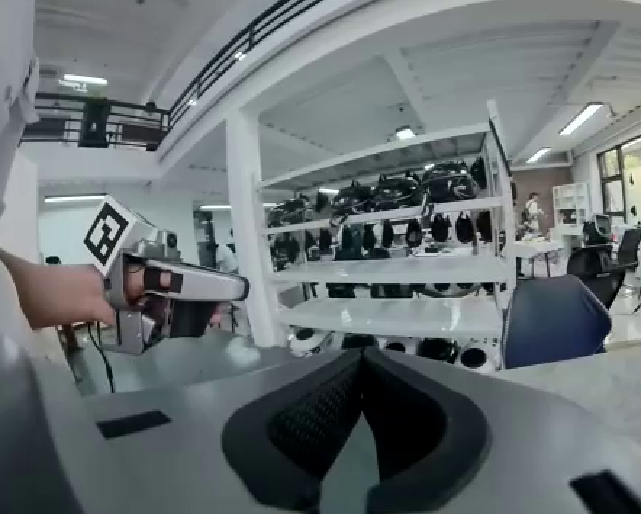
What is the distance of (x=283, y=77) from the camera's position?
1476mm

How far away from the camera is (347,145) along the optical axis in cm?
370.1

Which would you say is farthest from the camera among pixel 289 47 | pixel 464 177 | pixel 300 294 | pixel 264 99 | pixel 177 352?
pixel 300 294

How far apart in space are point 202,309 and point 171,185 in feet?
15.345

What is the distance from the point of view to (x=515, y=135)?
9.375 feet

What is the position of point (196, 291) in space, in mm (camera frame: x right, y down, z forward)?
(-129, 36, 219)

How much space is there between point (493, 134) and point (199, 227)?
5.802 metres

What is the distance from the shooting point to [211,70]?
8.121 ft

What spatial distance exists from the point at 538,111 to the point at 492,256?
2944 mm

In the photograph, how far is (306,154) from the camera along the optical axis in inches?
145.21

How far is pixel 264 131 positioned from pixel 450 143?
2.529 metres

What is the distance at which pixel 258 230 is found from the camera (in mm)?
2109

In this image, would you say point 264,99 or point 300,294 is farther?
point 300,294

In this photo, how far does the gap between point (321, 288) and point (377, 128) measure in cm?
257.3

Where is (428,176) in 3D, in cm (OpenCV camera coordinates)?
(63.3, -48.2, 114.9)

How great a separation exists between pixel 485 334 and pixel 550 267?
137.61 inches

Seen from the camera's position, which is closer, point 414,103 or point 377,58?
point 377,58

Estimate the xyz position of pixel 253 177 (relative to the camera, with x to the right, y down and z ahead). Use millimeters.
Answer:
(-661, -744, 2034)

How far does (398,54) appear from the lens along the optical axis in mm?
1369

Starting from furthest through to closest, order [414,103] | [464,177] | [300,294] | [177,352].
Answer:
1. [300,294]
2. [177,352]
3. [414,103]
4. [464,177]

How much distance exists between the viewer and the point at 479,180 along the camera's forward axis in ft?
4.619

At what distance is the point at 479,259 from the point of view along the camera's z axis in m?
1.427

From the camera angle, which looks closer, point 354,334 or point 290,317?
point 354,334
